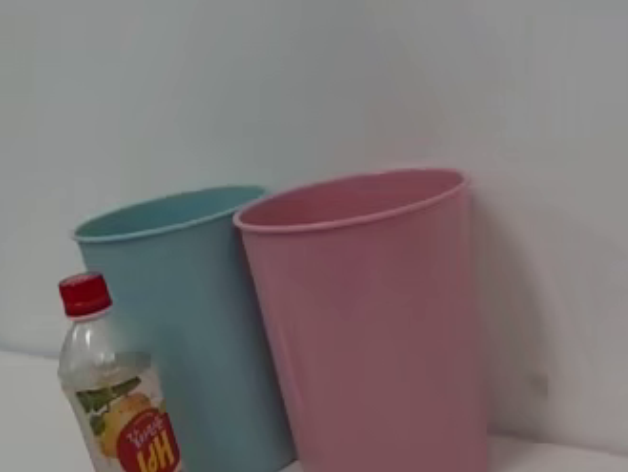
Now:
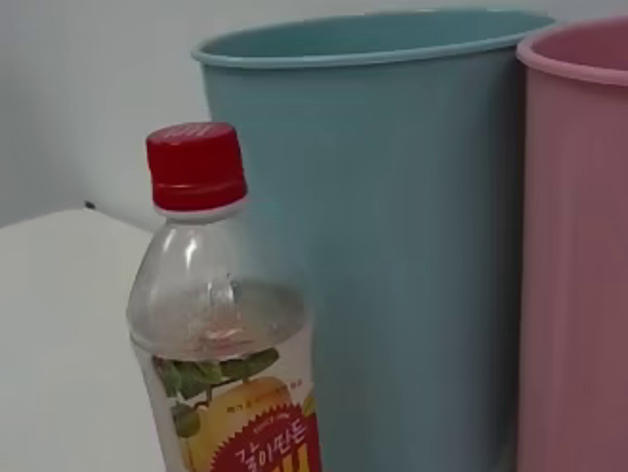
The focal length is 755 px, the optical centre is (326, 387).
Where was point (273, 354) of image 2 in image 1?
[138, 380]
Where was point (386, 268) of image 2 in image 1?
[195, 334]
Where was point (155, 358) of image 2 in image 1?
[77, 392]
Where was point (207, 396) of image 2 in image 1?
[107, 407]
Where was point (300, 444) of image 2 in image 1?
[162, 429]
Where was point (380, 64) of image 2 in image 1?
[170, 232]
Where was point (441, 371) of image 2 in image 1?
[240, 387]
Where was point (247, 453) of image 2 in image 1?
[133, 436]
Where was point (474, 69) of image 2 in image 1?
[218, 227]
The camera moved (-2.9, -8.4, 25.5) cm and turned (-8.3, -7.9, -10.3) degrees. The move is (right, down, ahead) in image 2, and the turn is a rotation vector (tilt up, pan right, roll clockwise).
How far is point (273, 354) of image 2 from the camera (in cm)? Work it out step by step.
Match in image 1: (138, 380)
Lens distortion: small
With the camera's turn undone = (138, 380) rotated by (8.3, 7.9, 10.3) degrees = (257, 247)
Disparity in y = 247 - 354 = -107 px
Pixels from centre = 247 - 387 = -140 px
Depth = (focal length * move down - pixels from centre * move ahead) / disparity = (755 * (-8.4) - (-140) * 25.5) / (-107) = (-6342 - (-3570)) / (-107) = -2772 / (-107) = 25.9 cm
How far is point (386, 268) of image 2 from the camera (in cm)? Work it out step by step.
Match in image 1: (195, 334)
Lens distortion: small
With the camera's turn undone = (195, 334) rotated by (8.3, 7.9, 10.3) degrees = (320, 210)
Disparity in x = 320 - 386 = -66 px
Pixels from centre = 320 - 326 = -6 px
Depth = (focal length * move right - pixels from centre * move ahead) / disparity = (755 * (-2.9) - (-6) * 25.5) / (-66) = (-2189.5 - (-153)) / (-66) = -2036.5 / (-66) = 30.9 cm
